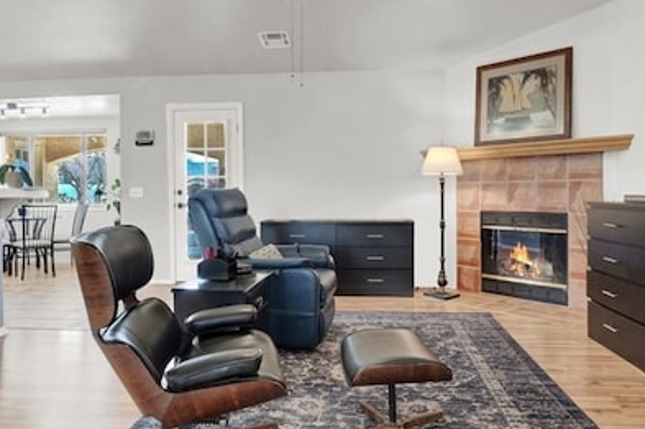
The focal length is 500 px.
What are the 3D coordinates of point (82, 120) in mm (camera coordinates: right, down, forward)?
(-4071, -1599, 8419)

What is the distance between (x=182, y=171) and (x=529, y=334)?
4055 mm

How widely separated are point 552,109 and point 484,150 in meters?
0.72

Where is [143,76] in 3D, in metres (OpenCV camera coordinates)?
(-2.11, -1.63, 5.82)

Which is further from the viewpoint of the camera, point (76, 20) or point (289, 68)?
point (289, 68)

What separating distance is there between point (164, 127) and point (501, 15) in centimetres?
382

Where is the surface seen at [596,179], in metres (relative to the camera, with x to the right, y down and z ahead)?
(2.45, -0.32, 4.49)

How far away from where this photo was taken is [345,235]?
5279 mm

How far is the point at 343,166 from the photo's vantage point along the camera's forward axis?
573cm

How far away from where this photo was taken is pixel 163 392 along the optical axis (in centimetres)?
187

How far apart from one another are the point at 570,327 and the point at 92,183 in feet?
25.0

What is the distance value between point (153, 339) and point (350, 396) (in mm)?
1190

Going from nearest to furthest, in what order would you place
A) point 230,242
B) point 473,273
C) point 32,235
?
point 230,242, point 473,273, point 32,235

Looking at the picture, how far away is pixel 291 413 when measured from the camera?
258 cm

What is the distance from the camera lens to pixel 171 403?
6.12 feet

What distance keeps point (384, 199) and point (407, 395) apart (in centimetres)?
316

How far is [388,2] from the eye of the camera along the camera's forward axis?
4310mm

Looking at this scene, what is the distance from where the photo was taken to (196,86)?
5.80 metres

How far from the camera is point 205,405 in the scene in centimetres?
186

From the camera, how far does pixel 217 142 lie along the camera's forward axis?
5.88 m

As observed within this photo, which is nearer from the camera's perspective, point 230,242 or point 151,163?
point 230,242

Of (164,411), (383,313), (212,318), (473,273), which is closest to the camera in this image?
(164,411)

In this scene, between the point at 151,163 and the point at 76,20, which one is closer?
the point at 76,20
